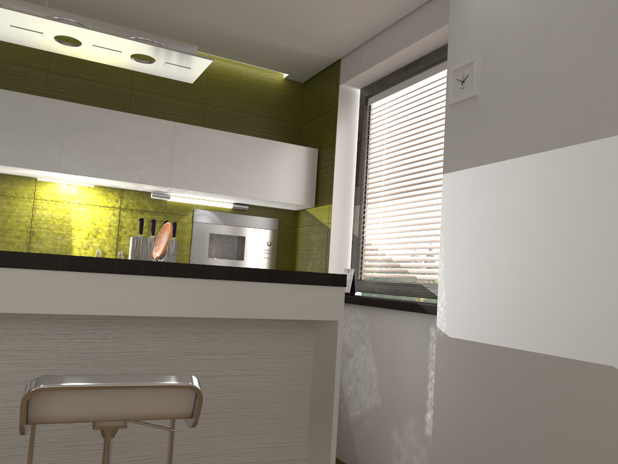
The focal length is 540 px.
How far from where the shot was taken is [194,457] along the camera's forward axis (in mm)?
2146

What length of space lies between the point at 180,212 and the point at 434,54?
199 centimetres

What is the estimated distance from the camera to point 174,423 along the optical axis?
64.8 inches

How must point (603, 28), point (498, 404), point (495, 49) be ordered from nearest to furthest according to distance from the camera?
point (603, 28)
point (498, 404)
point (495, 49)

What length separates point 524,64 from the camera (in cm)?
218

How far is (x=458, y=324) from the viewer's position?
2.38m

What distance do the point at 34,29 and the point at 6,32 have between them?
0.13 m

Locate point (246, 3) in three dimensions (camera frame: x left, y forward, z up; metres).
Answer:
(0.36, 3.10, 1.32)

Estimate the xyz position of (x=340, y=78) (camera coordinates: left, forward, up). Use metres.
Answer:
(-0.22, 3.80, 1.09)

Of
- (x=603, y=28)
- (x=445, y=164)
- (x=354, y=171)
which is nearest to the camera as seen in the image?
(x=603, y=28)

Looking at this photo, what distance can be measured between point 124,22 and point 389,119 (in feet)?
30.3

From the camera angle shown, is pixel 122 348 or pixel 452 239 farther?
pixel 452 239

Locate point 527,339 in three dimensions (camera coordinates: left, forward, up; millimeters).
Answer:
(-835, 2042, -409)

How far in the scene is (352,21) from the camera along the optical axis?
3.23 metres

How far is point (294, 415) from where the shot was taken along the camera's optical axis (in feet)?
7.73

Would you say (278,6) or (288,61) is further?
(288,61)

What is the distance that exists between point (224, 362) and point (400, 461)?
4.00ft

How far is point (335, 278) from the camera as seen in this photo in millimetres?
2245

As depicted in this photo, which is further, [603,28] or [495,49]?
[495,49]

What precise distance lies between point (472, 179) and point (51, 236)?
259 centimetres

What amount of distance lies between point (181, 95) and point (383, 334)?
220 centimetres

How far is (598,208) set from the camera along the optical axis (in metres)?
1.83

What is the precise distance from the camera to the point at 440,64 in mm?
3096
